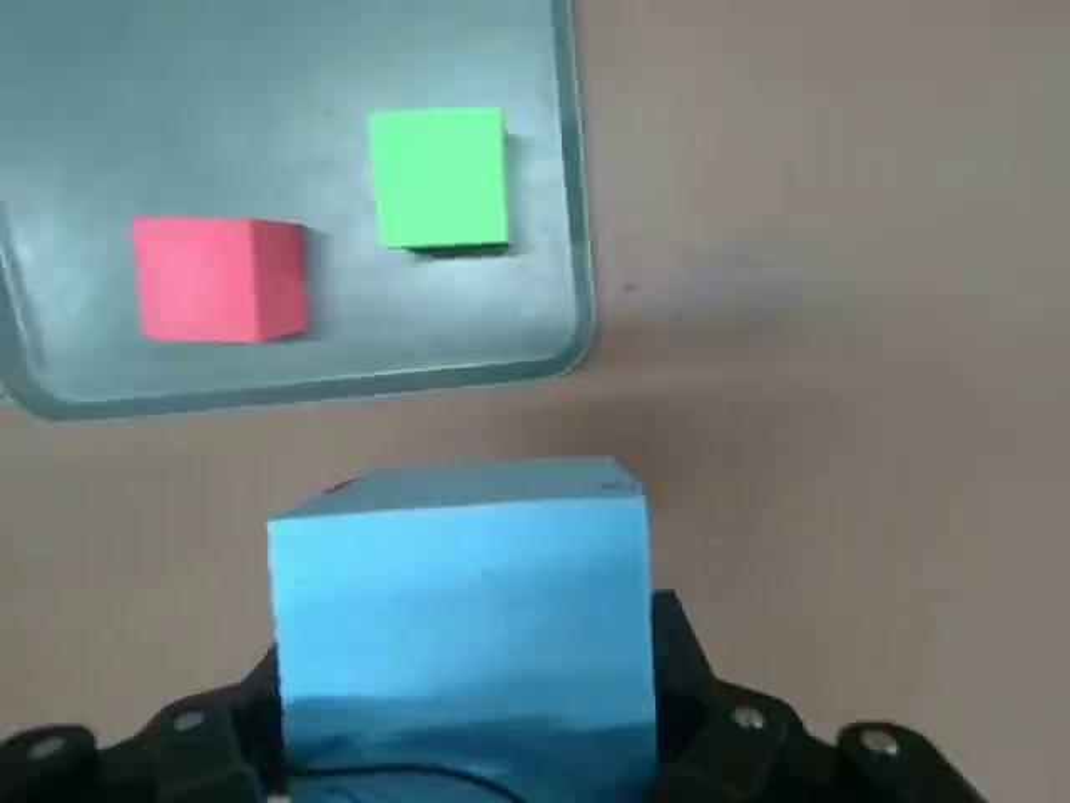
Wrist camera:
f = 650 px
Direction check: does moving the green cube located at (437,158) to the red block located at (218,280) mean going left or right in the image? left
Quick check: is the green cube located at (437,158) narrow enough for fingers that open to 3.5 centimetres? Yes or no? No.
Taking the blue square foam block located at (462,606) as the reference point, is the gray tray located at (146,107) to the right or to the left in the picture? left
Against the red block located at (218,280), is the gray tray located at (146,107) down or up in the picture? up
